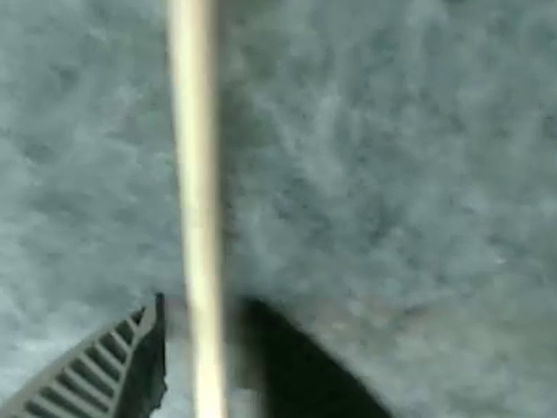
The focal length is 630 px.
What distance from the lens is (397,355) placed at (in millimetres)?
141

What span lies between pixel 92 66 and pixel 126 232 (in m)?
0.034

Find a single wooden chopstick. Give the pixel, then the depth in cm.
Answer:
(191, 105), 11.6 cm

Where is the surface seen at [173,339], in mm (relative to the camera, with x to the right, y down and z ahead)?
(-23, 29, 138)

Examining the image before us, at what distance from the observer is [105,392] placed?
10.2cm

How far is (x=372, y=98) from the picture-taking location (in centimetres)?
11.8

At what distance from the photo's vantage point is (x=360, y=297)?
0.135 meters

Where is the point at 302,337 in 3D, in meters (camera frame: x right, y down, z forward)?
(0.004, 0.024, 0.119)

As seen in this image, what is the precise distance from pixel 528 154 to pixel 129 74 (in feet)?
0.251

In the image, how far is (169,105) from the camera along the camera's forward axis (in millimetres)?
119

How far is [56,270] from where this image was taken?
13.1cm

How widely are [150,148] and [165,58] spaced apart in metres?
0.018

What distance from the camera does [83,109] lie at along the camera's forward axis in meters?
0.118

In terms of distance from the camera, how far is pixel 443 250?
0.432ft

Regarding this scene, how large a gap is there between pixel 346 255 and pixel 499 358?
44 mm
